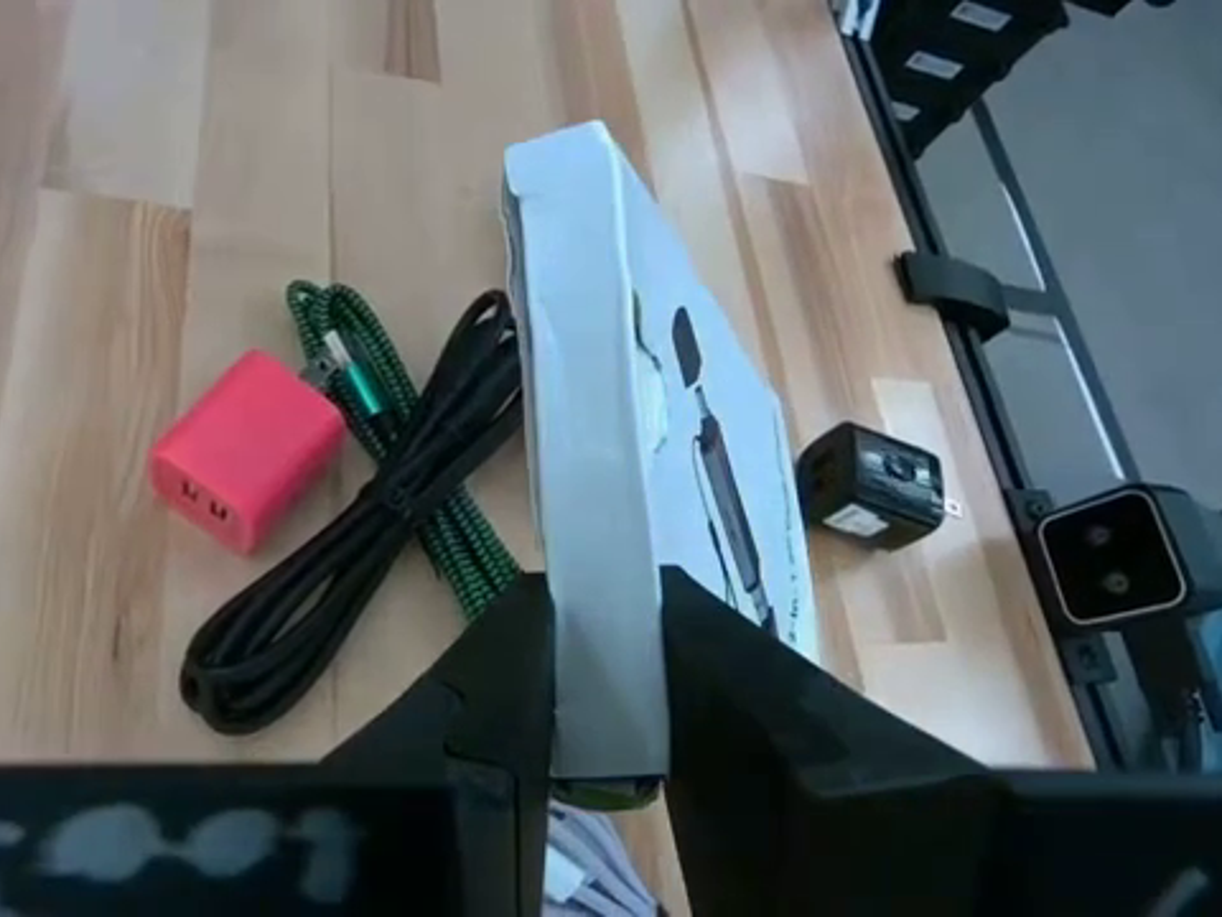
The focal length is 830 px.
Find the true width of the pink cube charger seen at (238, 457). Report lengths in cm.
Roughly 3.3 centimeters.
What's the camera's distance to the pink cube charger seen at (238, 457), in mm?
Roughly 204 millimeters.
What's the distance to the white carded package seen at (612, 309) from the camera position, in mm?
Roughly 106 millimeters.
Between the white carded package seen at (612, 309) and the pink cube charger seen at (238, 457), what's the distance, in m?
Roughly 0.130 meters.
